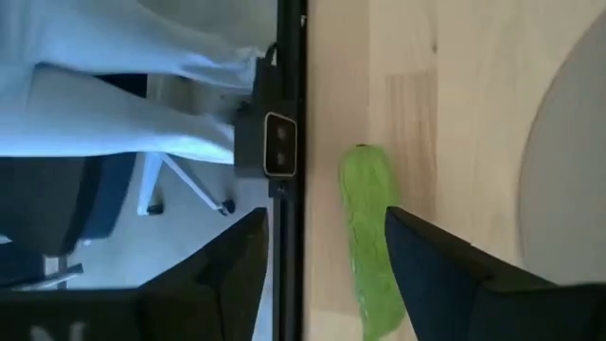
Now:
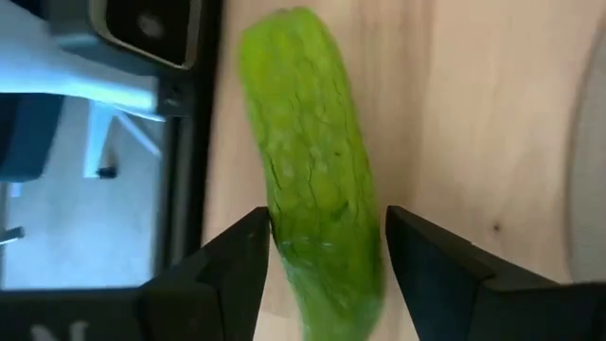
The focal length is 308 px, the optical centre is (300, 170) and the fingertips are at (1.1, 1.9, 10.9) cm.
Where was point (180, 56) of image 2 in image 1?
[291, 169]
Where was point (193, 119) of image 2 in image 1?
[295, 200]
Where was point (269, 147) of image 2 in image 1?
[353, 222]
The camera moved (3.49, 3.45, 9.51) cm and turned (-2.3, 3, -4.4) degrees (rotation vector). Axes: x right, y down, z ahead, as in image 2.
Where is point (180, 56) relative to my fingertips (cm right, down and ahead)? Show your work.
Same point in image 1: (291, 169)
Lens distortion: small
Corrected for the turn = (291, 169) rotated by (2.3, -3, 4.4) degrees = (275, 155)
Disparity in y = 155 - 56 = 99 px
Pixels from centre = 155 - 170 = -15 px
Depth = (focal length * move down - pixels from centre * move ahead) / disparity = (308 * 3.45 - (-15) * 9.51) / 99 = (1062.6 - (-142.65)) / 99 = 1205.25 / 99 = 12.2 cm
Right of the camera = (x - centre x) * depth / focal length = (180 - 300) * 12.2 / 308 = -4.8 cm
Down from the camera = (y - centre y) * depth / focal length = (56 - 170) * 12.2 / 308 = -4.5 cm
From the fingertips = (right, down, depth) - fingertips = (-4.8, -4.5, 12.2) - (1.1, 1.9, 10.9) = (-5.9, -6.4, 1.3) cm
Would closing now pinch that exact spot? no
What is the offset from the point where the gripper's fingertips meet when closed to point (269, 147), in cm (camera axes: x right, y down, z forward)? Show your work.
Same point in image 1: (353, 222)
Lens distortion: small
Corrected for the turn = (353, 222) rotated by (2.3, -3, 4.4) degrees = (333, 212)
Disparity in y = 212 - 147 = 65 px
Pixels from centre = 212 - 170 = 42 px
Depth = (focal length * move down - pixels from centre * move ahead) / disparity = (308 * 3.45 - 42 * 9.51) / 65 = (1062.6 - 399.42) / 65 = 663.18 / 65 = 10.2 cm
Right of the camera = (x - centre x) * depth / focal length = (269 - 300) * 10.2 / 308 = -1.0 cm
Down from the camera = (y - centre y) * depth / focal length = (147 - 170) * 10.2 / 308 = -0.8 cm
From the fingertips = (right, down, depth) - fingertips = (-1.0, -0.8, 10.2) - (1.1, 1.9, 10.9) = (-2.1, -2.7, -0.7) cm
Would closing now pinch that exact spot? no
